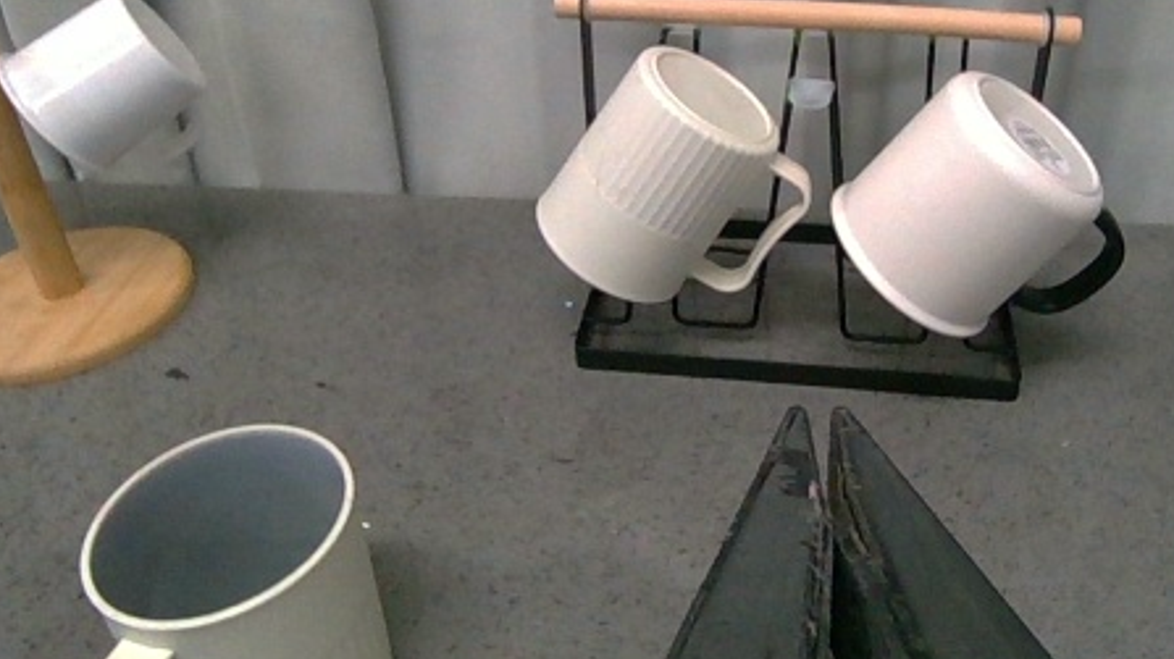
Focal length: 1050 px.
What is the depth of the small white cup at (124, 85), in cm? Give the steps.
Physical size ≈ 8.1 cm
Opposite edges: (40, 135), (187, 48)
Apparent size = √((187 − 40)² + (135 − 48)²) = 171 px
Depth = focal length × physical size ÷ apparent size = 1050 × 8.1 ÷ 171 = 49.7 cm
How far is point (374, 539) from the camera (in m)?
0.45
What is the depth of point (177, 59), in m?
0.53
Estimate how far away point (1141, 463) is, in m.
0.48
